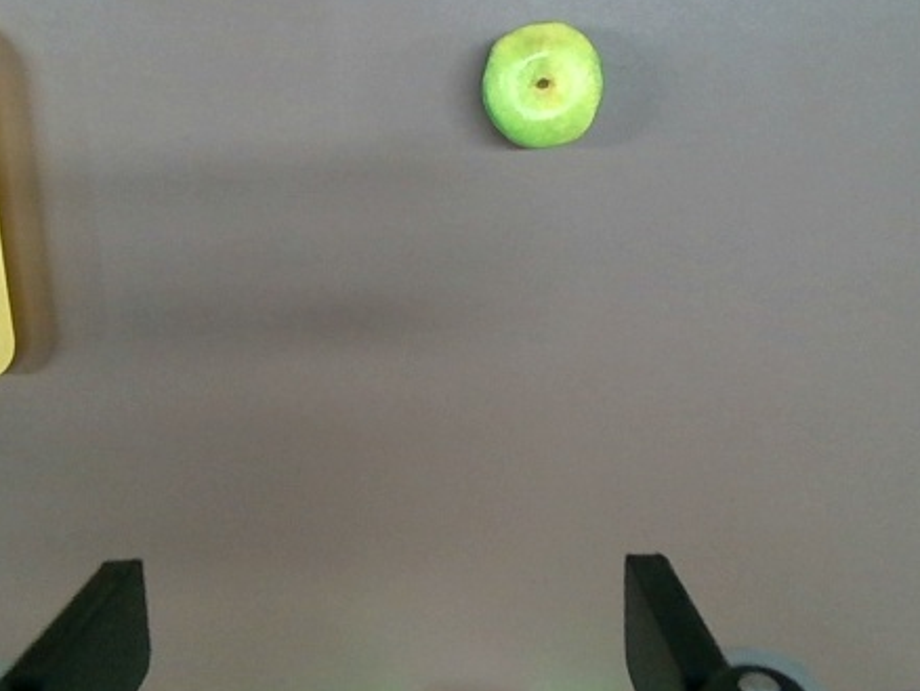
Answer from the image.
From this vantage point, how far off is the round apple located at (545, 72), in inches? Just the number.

19.2

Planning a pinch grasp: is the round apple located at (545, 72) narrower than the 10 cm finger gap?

yep

